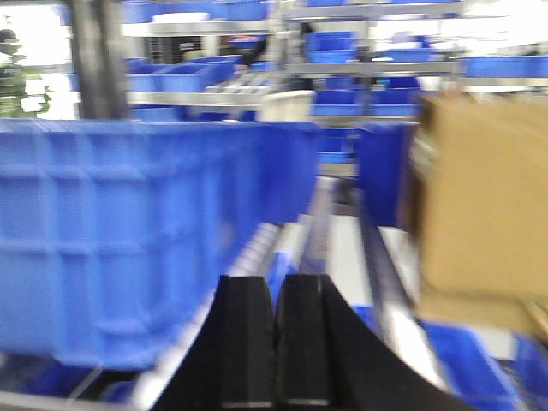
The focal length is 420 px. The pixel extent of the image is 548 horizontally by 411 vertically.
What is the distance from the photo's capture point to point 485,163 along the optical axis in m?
0.317

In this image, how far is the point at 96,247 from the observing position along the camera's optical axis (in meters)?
0.263

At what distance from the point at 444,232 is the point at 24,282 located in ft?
0.990

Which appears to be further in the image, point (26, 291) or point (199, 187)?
point (199, 187)

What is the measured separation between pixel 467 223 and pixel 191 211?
215mm

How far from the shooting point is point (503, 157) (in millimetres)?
313

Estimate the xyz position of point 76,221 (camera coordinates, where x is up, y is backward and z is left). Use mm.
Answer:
(-18, -260, 120)

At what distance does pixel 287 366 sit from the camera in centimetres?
7.8

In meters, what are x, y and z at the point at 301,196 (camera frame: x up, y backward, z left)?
(-0.009, -0.705, -0.047)

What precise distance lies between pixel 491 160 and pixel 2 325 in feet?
1.198

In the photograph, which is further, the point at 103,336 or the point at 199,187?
the point at 199,187

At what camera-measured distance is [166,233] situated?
29.4 centimetres

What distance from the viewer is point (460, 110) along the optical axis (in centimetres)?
31.6

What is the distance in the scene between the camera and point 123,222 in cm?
26.2

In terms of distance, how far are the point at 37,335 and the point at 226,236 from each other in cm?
20.3

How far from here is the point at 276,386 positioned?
73 millimetres

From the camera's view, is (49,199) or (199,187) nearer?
(49,199)

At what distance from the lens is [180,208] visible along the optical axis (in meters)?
0.313

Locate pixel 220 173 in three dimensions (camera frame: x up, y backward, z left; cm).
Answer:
(1.8, -41.2, 5.2)

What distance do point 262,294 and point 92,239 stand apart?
193 mm

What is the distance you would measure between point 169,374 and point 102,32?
796 mm
